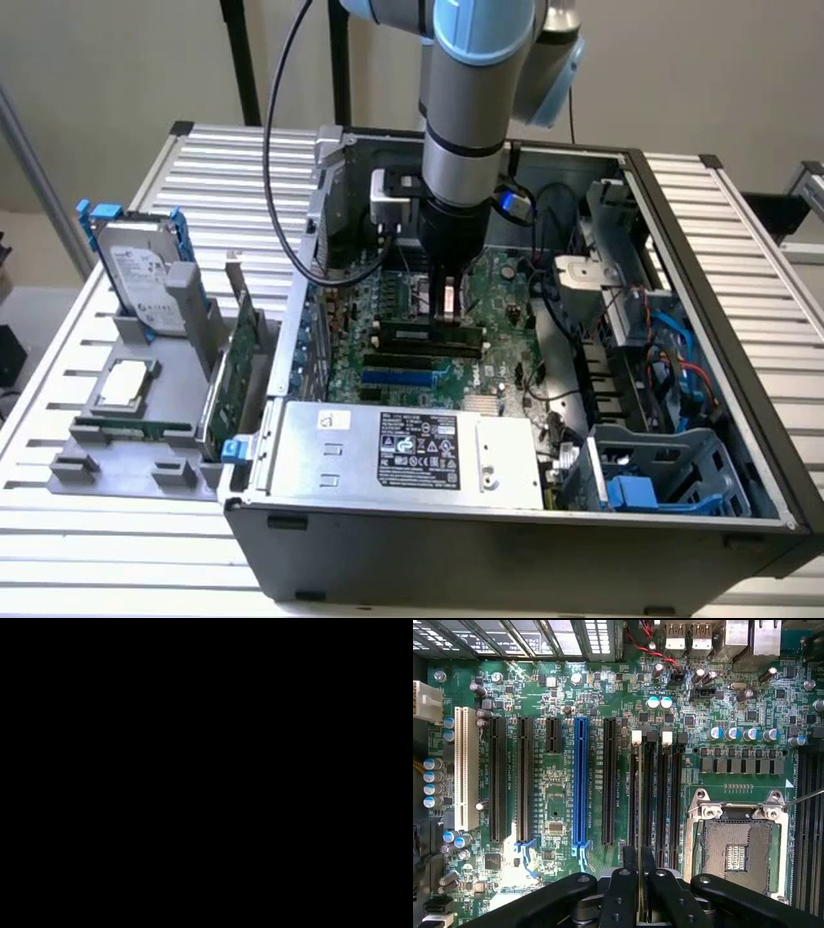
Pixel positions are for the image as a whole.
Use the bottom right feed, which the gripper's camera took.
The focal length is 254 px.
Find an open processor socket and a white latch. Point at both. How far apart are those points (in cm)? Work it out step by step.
Open processor socket: at (734, 851), depth ≈ 18.8 cm
White latch: at (637, 737), depth ≈ 16.9 cm
Difference across the image ≈ 11.1 cm
Depth difference = 18.8 - 16.9 = 1.9 cm
Straight-line distance = √(difference across the image² + depth difference²) = √(11.1² + 1.9²) = 11.3 cm
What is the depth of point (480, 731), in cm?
18.5
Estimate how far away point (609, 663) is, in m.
0.185
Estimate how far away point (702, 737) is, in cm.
18.6
